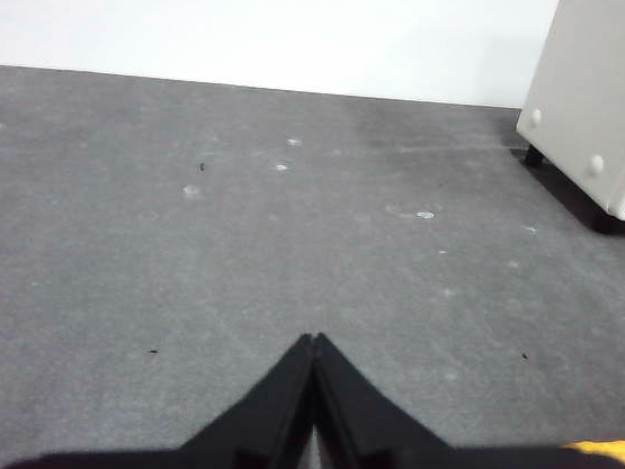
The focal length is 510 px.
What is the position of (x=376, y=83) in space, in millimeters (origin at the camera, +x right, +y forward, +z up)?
(93, 751, 219)

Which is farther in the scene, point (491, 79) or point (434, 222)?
point (491, 79)

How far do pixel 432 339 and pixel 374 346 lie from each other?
0.039m

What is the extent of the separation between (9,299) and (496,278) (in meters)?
0.326

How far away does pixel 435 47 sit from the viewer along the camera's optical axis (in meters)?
0.730

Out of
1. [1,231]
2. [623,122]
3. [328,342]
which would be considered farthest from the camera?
[623,122]

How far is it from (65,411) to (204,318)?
90 millimetres

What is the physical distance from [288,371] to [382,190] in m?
0.396

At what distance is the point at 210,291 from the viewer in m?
0.332

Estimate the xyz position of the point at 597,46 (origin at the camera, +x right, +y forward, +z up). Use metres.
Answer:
(0.250, 0.456, 0.165)

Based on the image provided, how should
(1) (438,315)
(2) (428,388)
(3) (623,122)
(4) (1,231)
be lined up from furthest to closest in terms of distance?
(3) (623,122) > (4) (1,231) > (1) (438,315) > (2) (428,388)

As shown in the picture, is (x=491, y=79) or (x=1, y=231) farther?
(x=491, y=79)

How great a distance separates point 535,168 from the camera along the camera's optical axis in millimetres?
577

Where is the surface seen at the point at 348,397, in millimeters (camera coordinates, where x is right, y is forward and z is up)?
(7, 93, -30)

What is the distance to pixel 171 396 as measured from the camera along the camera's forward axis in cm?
25.8

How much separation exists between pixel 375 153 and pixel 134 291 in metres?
0.330

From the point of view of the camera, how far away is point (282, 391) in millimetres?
96

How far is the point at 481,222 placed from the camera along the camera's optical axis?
0.454 metres

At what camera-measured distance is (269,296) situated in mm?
334

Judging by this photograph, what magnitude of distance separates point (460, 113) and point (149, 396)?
0.608 meters

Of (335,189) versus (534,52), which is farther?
(534,52)

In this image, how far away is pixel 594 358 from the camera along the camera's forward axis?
1.039ft

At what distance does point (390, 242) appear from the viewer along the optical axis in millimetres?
410
